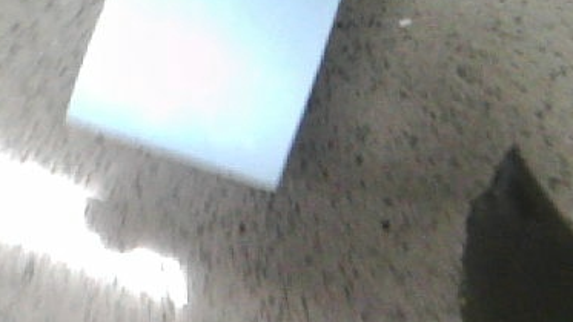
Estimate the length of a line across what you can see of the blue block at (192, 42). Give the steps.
True size ≈ 5.7 cm
Opposite edges: (101, 11), (312, 83)
Apparent size = √((312 - 101)² + (83 - 11)²) = 223 px
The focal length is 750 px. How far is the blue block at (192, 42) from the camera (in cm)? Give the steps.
Distance = focal length × true size / apparent size = 750 × 5.7 / 223 = 19.2 cm
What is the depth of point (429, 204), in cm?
24.8
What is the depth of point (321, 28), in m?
0.191
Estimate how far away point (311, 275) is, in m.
0.247
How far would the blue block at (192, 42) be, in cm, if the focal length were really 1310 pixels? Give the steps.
Distance = focal length × true size / apparent size = 1310 × 5.7 / 223 = 33.5 cm
